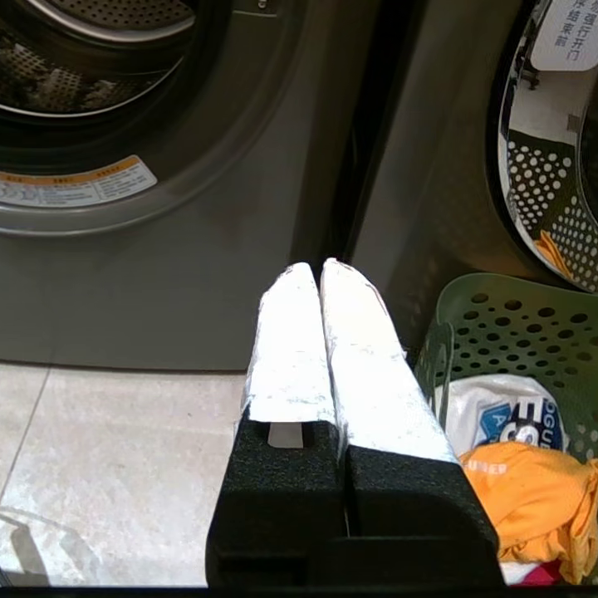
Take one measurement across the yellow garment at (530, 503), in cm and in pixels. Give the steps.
Actual size ~ 13.0 cm
Opposite edges: (518, 560), (542, 448)
Size in the image = sqrt((542 - 518)**2 + (560 - 448)**2) = 115 px
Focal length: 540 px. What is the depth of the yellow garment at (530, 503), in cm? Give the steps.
Depth = focal length * actual size / size in the image = 540 * 13.0 / 115 = 61.0 cm
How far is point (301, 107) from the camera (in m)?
0.50
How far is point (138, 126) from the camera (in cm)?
57.1
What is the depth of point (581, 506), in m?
0.60
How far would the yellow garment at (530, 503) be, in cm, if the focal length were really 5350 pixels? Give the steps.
Depth = focal length * actual size / size in the image = 5350 * 13.0 / 115 = 604.8 cm
